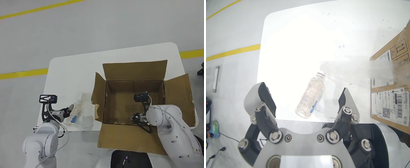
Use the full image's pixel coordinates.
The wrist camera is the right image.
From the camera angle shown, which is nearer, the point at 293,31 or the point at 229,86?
the point at 293,31

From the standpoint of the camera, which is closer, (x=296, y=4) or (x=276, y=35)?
(x=276, y=35)

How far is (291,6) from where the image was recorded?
1161 mm

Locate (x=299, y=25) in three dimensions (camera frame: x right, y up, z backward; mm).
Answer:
(-31, 306, -380)

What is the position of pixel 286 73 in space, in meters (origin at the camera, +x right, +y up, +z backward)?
(-0.087, 0.050, -0.356)

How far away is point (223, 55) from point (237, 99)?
93.1 centimetres

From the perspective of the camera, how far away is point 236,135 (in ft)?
3.333

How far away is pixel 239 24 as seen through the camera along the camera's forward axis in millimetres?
1323

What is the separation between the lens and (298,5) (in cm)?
113.8

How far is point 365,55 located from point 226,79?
1784 mm

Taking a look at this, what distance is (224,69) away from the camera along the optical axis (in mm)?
1223

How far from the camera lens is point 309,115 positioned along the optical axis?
0.863 ft

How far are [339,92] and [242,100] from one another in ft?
4.335

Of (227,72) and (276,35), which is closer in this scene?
(276,35)

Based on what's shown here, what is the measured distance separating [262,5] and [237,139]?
7.513ft

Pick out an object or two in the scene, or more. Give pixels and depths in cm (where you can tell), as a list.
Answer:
- clear plastic bottle (311, 98)
- clear film (357, 70)
- thin blue strip (313, 107): 26.4 cm

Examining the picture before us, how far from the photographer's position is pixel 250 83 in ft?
3.569

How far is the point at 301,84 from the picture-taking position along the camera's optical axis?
335 millimetres
